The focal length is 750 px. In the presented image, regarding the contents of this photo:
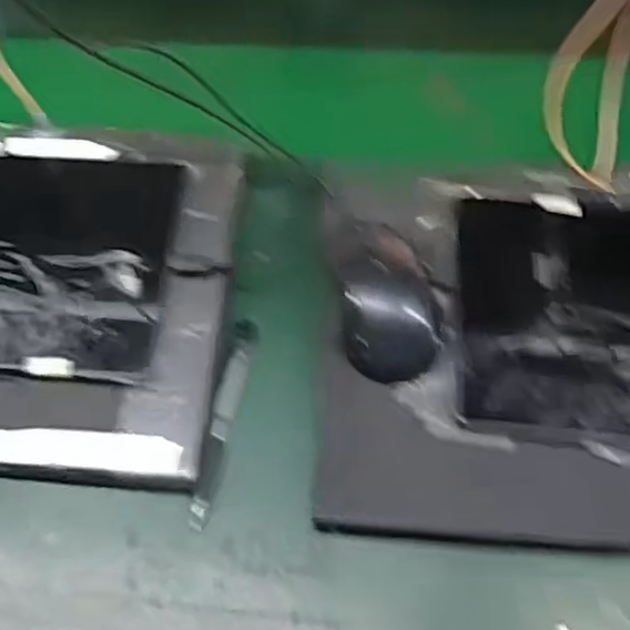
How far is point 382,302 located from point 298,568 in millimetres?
162

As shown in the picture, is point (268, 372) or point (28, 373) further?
point (268, 372)

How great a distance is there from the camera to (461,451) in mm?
458

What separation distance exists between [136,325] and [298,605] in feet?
0.615

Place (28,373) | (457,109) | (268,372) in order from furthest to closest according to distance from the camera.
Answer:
(457,109) > (268,372) > (28,373)

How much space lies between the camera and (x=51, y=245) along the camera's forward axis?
0.654 m

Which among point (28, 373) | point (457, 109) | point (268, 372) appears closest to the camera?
point (28, 373)

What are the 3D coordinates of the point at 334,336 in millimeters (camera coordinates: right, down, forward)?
(10, 11, 469)

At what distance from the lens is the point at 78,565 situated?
1.438 feet

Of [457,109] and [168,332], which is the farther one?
[457,109]

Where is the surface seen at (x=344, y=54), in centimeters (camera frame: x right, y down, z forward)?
(3.0, -28.8, 79.6)

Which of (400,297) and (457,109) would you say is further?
(457,109)

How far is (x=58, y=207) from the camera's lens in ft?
2.139

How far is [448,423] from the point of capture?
0.461 metres

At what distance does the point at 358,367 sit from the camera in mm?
467

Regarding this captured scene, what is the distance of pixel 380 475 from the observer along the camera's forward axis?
0.463m

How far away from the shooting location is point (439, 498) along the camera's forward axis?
45.7 centimetres

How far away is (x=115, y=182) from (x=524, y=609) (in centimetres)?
47.4

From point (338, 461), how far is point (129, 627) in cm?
14.8

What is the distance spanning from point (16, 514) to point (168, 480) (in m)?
0.095

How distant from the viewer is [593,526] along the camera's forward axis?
0.445 metres

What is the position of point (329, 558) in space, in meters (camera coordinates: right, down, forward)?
(0.006, 0.138, 0.456)

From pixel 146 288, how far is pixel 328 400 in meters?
0.137
